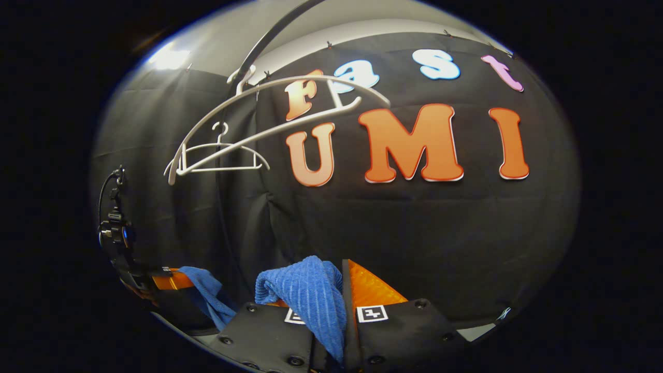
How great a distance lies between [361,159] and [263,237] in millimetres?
790

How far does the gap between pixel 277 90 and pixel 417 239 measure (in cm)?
118.9

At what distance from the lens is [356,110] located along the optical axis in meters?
0.591

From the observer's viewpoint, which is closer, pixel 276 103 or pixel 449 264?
pixel 449 264

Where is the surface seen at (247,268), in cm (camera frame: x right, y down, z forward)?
(-52.8, 55.0, 82.1)

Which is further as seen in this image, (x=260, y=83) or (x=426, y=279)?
(x=260, y=83)

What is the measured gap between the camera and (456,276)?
0.415m

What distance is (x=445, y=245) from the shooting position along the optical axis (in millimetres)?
450

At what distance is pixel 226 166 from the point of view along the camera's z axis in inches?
29.83

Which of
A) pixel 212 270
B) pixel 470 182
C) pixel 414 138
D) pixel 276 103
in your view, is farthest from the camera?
pixel 276 103

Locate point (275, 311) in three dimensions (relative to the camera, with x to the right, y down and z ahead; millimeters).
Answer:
(-31, 73, 61)

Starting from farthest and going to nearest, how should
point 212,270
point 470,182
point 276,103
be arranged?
point 276,103 → point 212,270 → point 470,182

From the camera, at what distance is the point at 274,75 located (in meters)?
0.860

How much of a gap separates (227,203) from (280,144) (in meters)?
0.488

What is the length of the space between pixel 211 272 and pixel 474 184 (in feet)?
4.241

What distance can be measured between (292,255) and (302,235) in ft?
0.670

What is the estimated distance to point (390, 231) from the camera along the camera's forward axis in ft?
1.872

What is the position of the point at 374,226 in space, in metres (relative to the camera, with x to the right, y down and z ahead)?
(0.161, 0.157, 0.605)

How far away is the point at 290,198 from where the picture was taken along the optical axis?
86.2 cm

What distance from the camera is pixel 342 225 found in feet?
2.255

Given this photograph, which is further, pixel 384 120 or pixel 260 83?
pixel 260 83

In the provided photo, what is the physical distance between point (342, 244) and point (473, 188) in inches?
22.97

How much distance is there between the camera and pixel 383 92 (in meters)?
0.519
